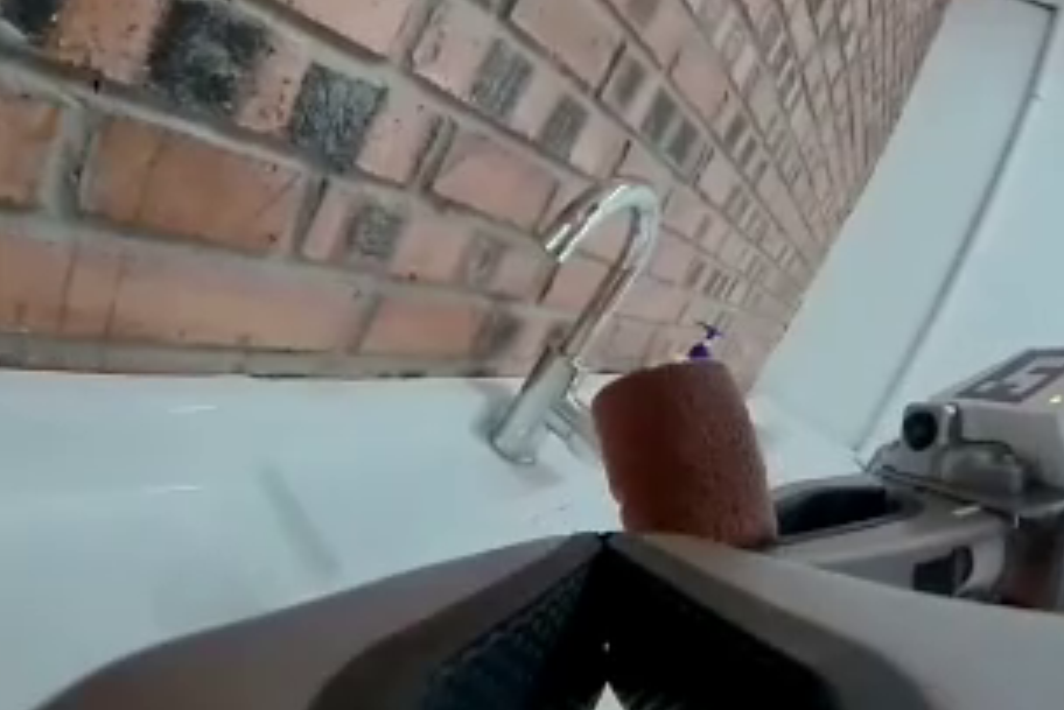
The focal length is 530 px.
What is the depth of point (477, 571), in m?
0.089
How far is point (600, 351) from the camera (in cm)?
66.2
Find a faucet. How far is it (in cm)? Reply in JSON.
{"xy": [547, 396], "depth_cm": 45.1}
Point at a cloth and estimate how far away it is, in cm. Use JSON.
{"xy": [684, 449], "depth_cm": 16.3}
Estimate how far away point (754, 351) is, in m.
1.372
